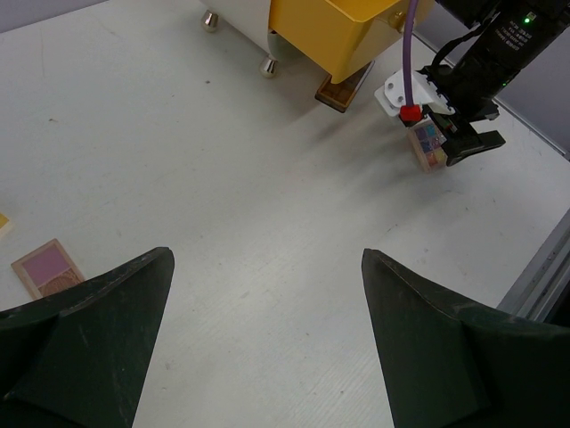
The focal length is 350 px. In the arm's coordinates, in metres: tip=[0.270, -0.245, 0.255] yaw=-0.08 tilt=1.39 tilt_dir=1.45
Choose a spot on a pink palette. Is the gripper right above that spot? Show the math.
Pink palette: pixel (48, 267)
Going straight down, the gripper lands at: (229, 345)
Offset right in the picture ≈ -0.188 m
Offset up in the picture ≈ 0.067 m
Picture right, in the arm's axes = (cos(yaw), sin(yaw)) = (cos(-0.08), sin(-0.08)) = (0.997, -0.080)
Picture up, in the arm's axes = (-sin(yaw), cos(yaw)) = (0.080, 0.997)
Move = offset right · picture right + offset up · picture up = -0.188 · (0.997, -0.080) + 0.067 · (0.080, 0.997) = (-0.182, 0.082) m
Goal = tip + move = (0.270, -0.245) + (-0.182, 0.082) = (0.088, -0.163) m
Distance to move = √((-0.182)² + 0.082²) = 0.200 m
Lined up (within 0.02 m)? 0.200 ≥ 0.02, so no
